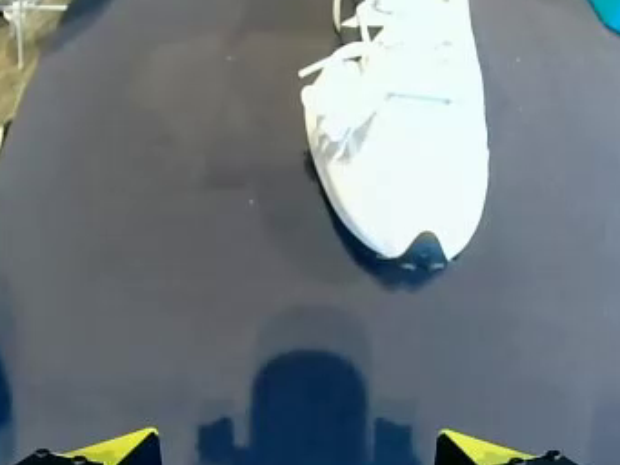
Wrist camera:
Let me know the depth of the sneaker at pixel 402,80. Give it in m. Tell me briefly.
I'd say 0.179 m.

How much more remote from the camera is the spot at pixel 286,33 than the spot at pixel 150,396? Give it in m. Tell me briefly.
About 0.086 m further away.

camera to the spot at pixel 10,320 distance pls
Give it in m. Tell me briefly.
Estimated at 0.222 m.

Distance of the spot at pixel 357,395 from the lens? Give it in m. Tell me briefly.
Depth: 0.206 m.

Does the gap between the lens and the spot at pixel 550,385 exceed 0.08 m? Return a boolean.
True

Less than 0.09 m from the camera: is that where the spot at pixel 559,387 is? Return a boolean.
False

